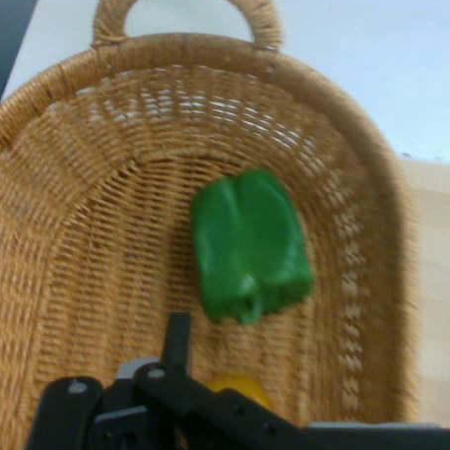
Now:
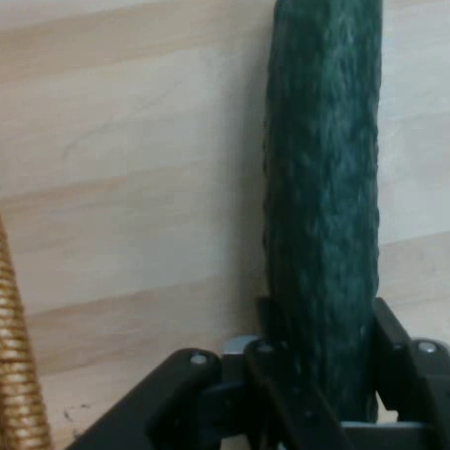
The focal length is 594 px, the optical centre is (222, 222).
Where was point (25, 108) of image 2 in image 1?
hidden
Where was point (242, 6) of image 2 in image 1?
out of view
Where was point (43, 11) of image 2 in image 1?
[419, 179]
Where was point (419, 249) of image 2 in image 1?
out of view
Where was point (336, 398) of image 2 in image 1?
out of view
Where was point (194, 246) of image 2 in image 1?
out of view
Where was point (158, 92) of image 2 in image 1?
out of view
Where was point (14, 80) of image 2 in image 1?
hidden
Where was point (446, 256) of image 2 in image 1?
out of view
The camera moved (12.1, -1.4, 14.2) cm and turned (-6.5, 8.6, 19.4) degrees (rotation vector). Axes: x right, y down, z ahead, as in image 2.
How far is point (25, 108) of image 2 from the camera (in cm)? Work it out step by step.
In image 1: hidden, so can't triangulate
Estimated depth ~ 24.6 cm
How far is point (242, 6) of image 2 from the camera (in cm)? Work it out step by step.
In image 1: out of view, so can't triangulate
Estimated depth ~ 25.2 cm
